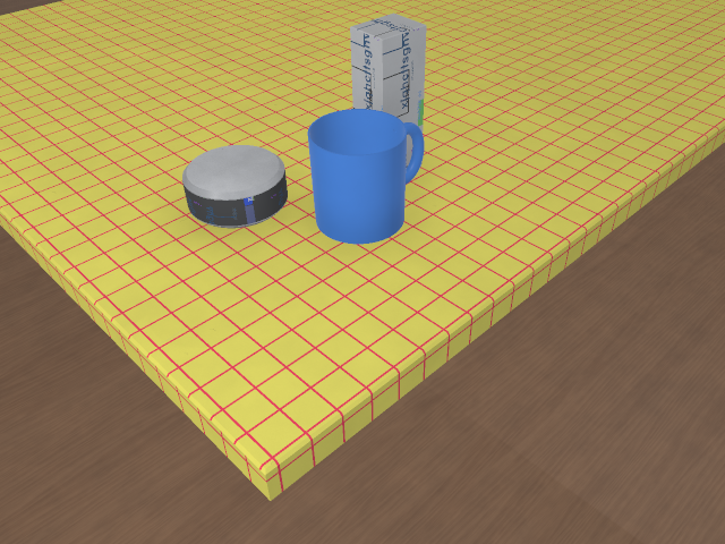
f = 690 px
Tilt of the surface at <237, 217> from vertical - 0°
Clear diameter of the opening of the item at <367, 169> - 7cm
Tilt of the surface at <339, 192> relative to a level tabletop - 89°
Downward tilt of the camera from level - 39°
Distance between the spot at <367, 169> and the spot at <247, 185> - 11cm
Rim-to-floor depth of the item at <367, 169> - 8cm
